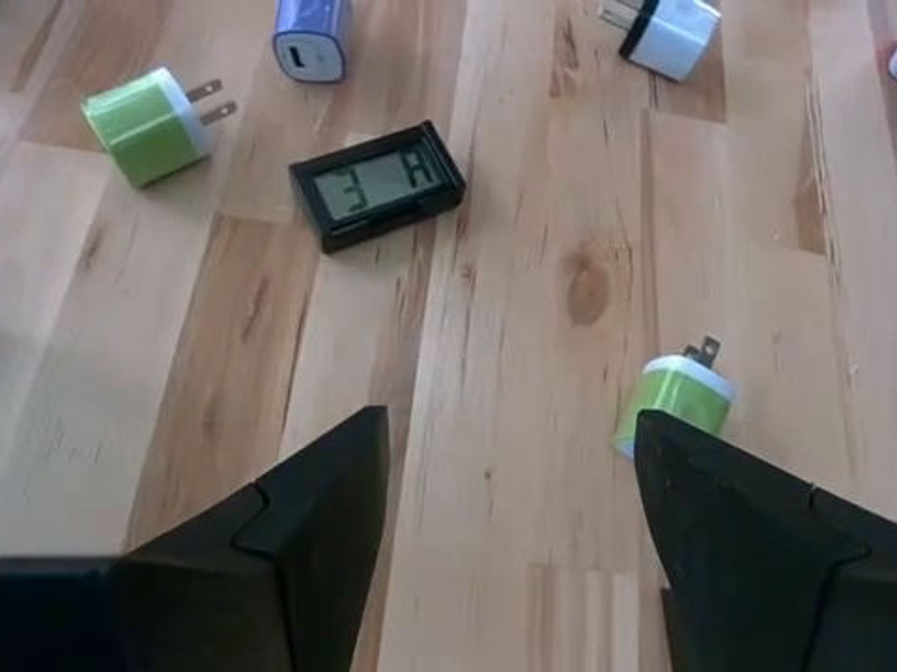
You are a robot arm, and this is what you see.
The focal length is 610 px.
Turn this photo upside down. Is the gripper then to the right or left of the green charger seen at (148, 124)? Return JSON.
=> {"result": "left"}
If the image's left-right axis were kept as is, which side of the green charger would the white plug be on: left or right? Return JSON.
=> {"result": "right"}
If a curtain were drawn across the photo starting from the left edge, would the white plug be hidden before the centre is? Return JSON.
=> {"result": "no"}
